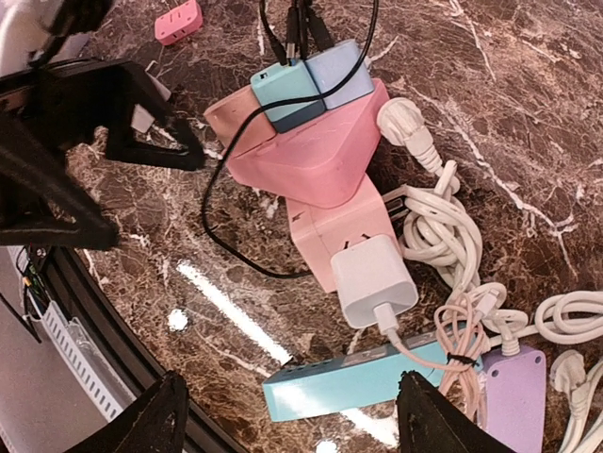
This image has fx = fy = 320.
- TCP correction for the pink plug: 141 millimeters left; 177 millimeters up
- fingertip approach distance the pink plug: 355 millimeters
